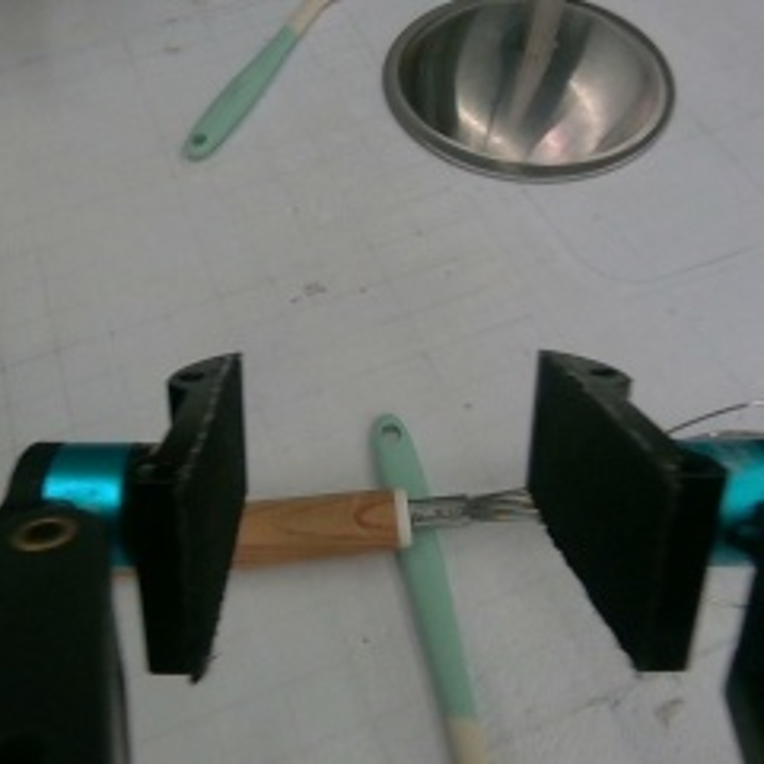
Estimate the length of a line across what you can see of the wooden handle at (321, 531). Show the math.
Real span: about 1.9 cm
Edge pixels: (318, 498), (324, 555)
Span in the image = sqrt((324 - 318)^2 + (555 - 498)^2) = 57 px
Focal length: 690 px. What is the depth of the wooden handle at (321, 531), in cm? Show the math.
Depth = focal length * real span / span in the image = 690 * 1.9 / 57 = 23.0 cm
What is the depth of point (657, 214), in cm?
31.1
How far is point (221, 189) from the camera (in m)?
0.332
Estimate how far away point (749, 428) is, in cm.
25.8
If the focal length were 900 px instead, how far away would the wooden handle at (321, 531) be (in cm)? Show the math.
Depth = focal length * real span / span in the image = 900 * 1.9 / 57 = 30.0 cm
